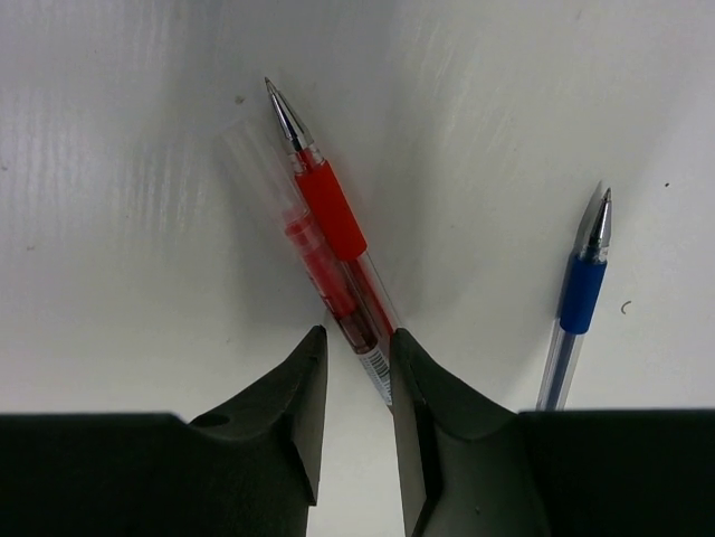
Query: Is the gripper more to the left than the red pen @ [251, 159] is?
Result: No.
Query: How much more forward travel do the fingers need to be level with the red pen @ [251, 159]?
Result: ~2.4 cm.
